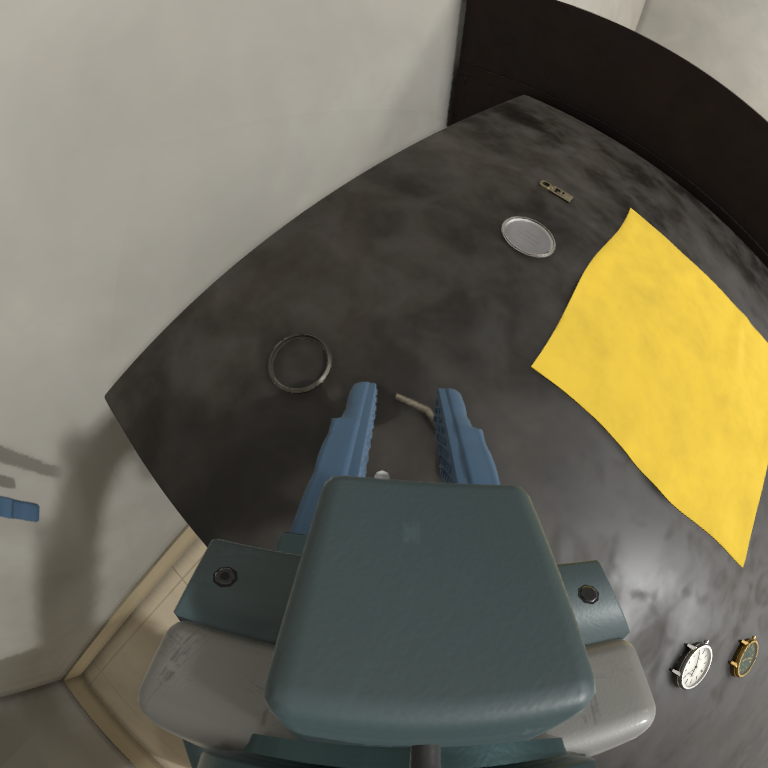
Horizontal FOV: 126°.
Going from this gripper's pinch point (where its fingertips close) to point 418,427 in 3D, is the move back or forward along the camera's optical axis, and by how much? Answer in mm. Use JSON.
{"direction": "forward", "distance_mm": 28}

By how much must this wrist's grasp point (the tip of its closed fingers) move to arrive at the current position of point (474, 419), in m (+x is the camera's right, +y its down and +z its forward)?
(0.042, 0.012, 0.029)

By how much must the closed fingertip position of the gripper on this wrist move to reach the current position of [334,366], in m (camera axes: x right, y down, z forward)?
(-0.040, -0.019, 0.042)

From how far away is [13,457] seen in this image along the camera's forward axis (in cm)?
24.9

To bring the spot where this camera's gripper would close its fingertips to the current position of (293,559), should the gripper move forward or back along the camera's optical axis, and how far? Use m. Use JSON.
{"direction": "back", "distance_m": 0.110}

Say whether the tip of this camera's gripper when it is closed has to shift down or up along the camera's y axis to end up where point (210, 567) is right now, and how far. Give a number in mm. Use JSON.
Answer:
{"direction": "down", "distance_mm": 26}

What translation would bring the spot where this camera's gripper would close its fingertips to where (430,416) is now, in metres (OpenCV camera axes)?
(0.016, 0.010, 0.026)

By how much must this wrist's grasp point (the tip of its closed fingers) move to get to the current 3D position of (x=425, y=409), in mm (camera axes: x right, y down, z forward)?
(13, 6, 27)

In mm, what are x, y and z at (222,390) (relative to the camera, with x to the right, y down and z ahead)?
(-101, 4, 204)

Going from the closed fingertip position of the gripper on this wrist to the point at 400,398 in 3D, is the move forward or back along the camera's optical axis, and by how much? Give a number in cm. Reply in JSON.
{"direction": "forward", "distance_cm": 3.0}

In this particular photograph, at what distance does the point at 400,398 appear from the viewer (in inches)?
7.80

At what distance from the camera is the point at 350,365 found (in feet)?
0.689

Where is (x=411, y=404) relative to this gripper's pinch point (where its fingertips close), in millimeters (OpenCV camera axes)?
(5, 3, 29)

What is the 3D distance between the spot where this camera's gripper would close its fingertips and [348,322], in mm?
79

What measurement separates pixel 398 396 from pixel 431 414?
0.070ft

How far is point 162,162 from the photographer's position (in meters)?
0.245

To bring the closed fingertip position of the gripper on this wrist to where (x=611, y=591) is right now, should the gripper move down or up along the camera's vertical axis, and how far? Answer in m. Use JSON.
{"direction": "down", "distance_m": 0.032}

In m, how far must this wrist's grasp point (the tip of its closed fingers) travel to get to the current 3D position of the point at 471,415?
0.051
